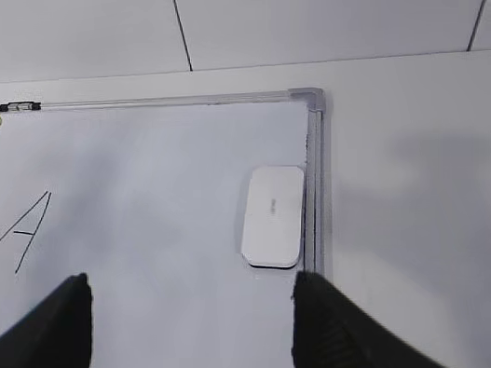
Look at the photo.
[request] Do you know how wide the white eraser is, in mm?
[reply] roughly 60 mm
